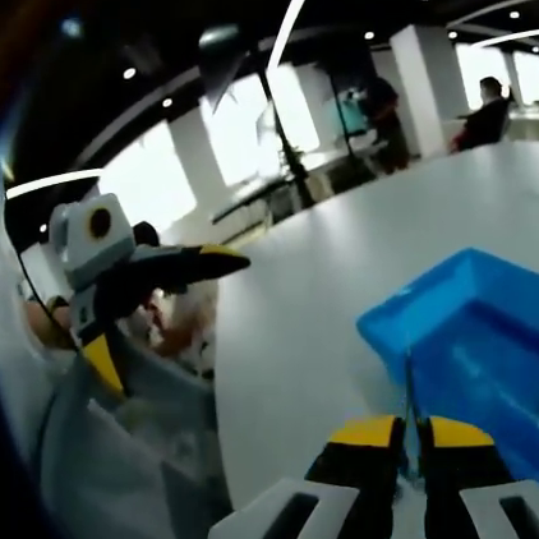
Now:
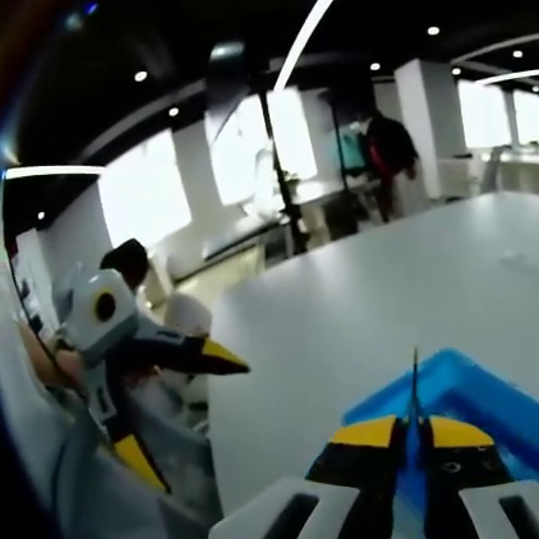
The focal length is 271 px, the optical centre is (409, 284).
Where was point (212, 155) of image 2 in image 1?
[211, 138]
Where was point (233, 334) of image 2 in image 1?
[239, 289]
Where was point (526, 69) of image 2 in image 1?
[525, 30]
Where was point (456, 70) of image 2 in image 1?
[453, 34]
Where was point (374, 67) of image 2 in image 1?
[369, 35]
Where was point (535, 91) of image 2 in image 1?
[536, 51]
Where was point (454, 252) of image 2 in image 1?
[465, 189]
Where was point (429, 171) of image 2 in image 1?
[434, 132]
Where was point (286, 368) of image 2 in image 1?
[296, 305]
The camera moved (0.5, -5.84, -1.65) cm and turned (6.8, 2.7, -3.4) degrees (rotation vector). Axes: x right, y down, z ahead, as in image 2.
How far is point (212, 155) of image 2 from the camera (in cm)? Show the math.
Same point in image 1: (211, 138)
Lens distortion: too large to triangulate
Estimated depth ≈ 272.0 cm
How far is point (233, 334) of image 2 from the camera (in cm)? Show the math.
Same point in image 1: (239, 289)
Lens distortion: too large to triangulate
Estimated depth ≈ 42.3 cm
